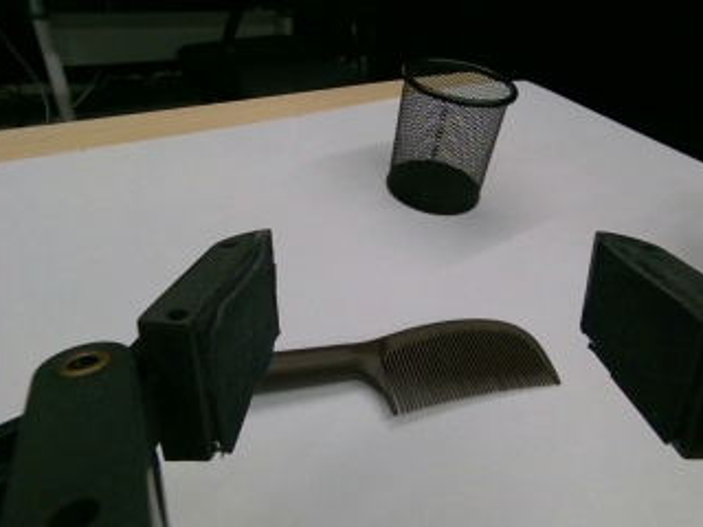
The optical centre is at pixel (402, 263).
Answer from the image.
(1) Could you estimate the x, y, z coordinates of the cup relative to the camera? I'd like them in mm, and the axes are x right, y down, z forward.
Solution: (31, -80, 364)
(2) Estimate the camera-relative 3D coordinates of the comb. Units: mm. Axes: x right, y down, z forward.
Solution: (20, 55, 266)
